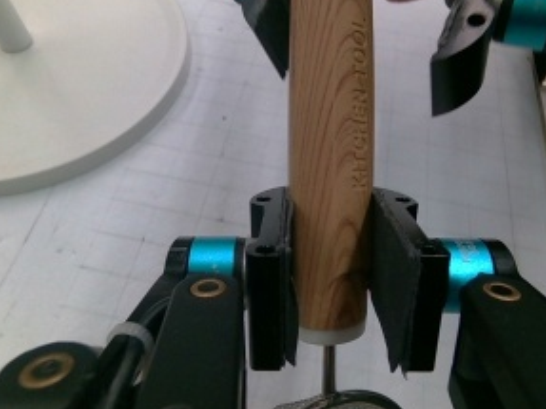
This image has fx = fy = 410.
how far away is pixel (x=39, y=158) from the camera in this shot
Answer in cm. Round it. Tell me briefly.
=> In this image, the depth of pixel (x=39, y=158) is roughly 22cm.
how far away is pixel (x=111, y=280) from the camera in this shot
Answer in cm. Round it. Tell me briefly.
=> In this image, the depth of pixel (x=111, y=280) is roughly 20cm.
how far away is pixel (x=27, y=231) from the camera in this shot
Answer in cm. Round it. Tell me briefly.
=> In this image, the depth of pixel (x=27, y=231) is roughly 21cm.
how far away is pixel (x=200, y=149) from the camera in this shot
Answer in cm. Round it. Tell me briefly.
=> In this image, the depth of pixel (x=200, y=149) is roughly 24cm.
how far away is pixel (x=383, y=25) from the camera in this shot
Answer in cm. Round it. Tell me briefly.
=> In this image, the depth of pixel (x=383, y=25) is roughly 30cm.
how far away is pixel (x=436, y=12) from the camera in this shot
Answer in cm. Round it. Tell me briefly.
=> In this image, the depth of pixel (x=436, y=12) is roughly 31cm.
